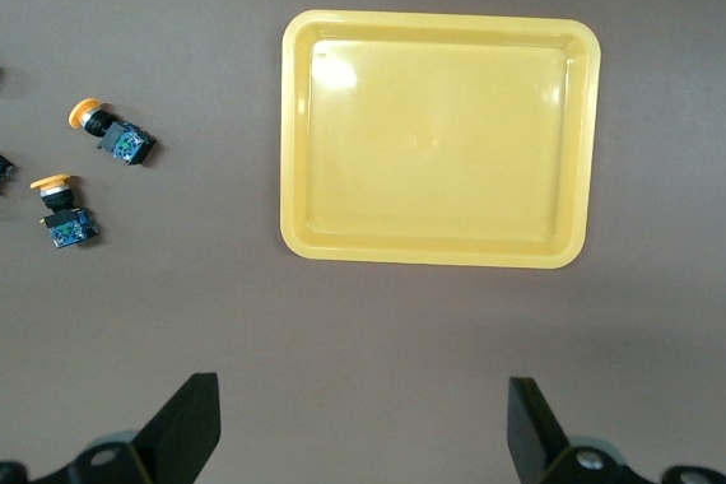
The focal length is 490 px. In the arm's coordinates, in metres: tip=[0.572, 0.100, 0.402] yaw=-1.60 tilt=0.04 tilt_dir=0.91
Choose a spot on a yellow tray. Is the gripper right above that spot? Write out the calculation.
Yellow tray: pixel (438, 130)
Where the gripper would land: (398, 226)
Offset right in the picture ≈ 0.047 m
Offset up in the picture ≈ 0.108 m
Picture right, in the arm's axes = (cos(yaw), sin(yaw)) = (cos(-1.60), sin(-1.60)) = (-0.029, -1.000)
Picture up, in the arm's axes = (-sin(yaw), cos(yaw)) = (1.000, -0.029)
Move = offset right × picture right + offset up × picture up = 0.047 × (-0.029, -1.000) + 0.108 × (1.000, -0.029) = (0.107, -0.050) m
New position = tip + move = (0.572, 0.100) + (0.107, -0.050) = (0.679, 0.050) m
Length of the move = √(0.107² + (-0.050)²) = 0.118 m
Lined up (within 0.02 m)? 0.118 ≥ 0.02, so no
